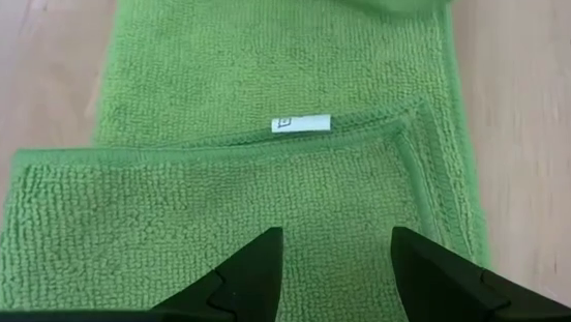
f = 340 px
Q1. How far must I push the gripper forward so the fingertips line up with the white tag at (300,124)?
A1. 3.3 centimetres forward.

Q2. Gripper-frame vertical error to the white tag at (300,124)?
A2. Shift 3.1 centimetres up.

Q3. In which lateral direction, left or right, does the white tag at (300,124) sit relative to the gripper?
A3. Left for the white tag at (300,124).

